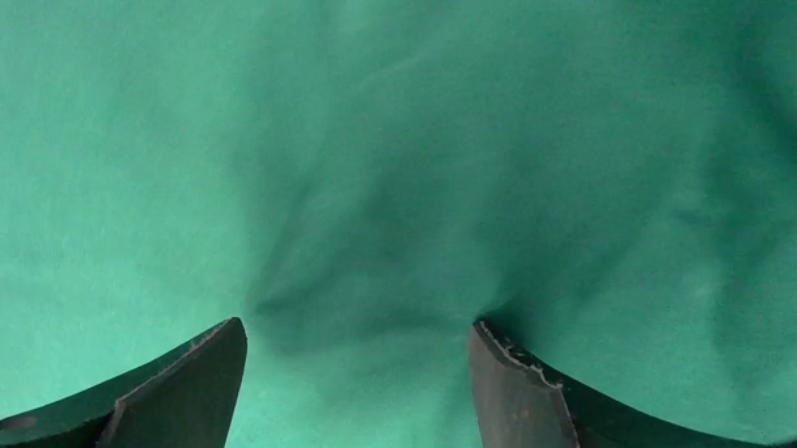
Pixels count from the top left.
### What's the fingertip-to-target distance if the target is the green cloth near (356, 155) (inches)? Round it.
2 inches

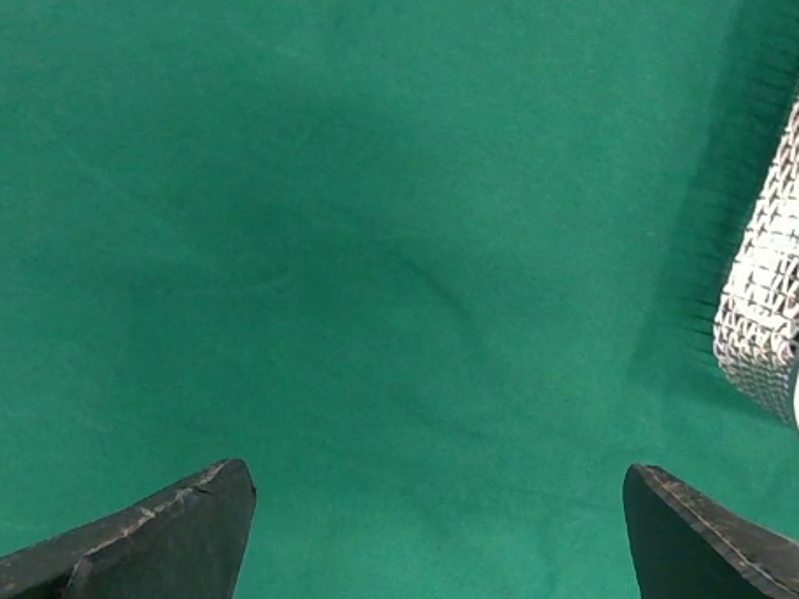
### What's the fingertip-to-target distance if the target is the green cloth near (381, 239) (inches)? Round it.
4 inches

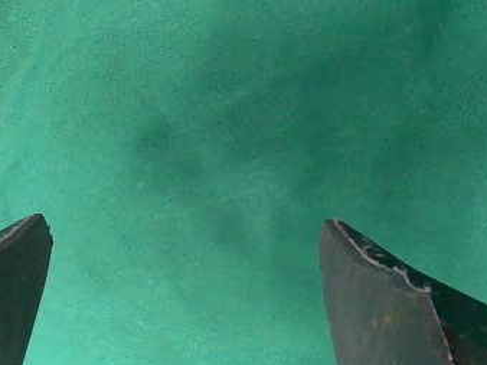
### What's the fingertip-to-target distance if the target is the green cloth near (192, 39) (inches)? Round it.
2 inches

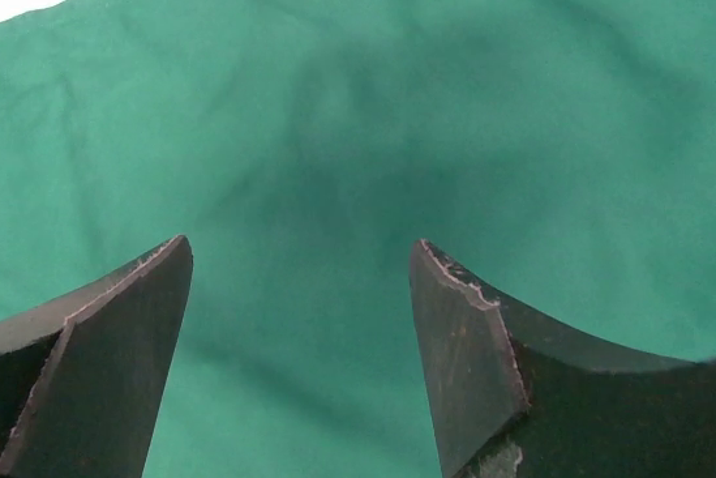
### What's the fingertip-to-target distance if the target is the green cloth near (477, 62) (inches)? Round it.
4 inches

